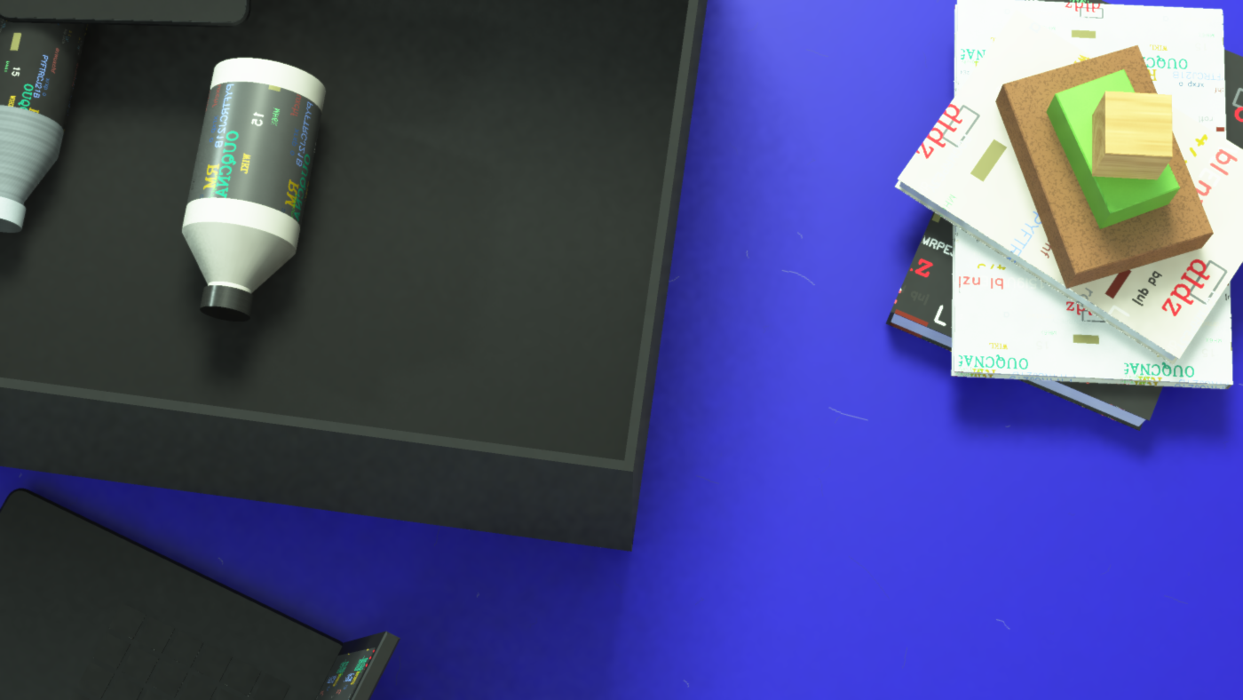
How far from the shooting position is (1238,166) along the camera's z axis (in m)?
1.300

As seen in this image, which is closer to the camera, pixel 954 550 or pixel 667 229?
pixel 667 229

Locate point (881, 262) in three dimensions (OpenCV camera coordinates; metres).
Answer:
(0.160, -0.054, 1.339)

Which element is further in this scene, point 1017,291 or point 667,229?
point 1017,291

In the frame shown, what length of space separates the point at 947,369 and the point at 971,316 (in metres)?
0.045

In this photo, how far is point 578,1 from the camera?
4.538 feet

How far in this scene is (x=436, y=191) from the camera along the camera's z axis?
134.9 cm

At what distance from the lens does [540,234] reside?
4.401 ft

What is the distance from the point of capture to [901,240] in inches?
52.88

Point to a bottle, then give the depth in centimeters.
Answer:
[250, 178], 128.0 centimeters

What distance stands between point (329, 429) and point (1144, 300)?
496 mm

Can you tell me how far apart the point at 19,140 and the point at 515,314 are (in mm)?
314

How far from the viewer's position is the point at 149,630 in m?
1.266

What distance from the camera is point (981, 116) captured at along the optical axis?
51.54 inches

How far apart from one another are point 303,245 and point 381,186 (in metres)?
0.060

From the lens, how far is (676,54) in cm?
137.3

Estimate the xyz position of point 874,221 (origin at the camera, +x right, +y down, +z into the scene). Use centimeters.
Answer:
(15.6, -7.9, 134.6)

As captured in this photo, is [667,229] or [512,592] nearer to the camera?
[667,229]
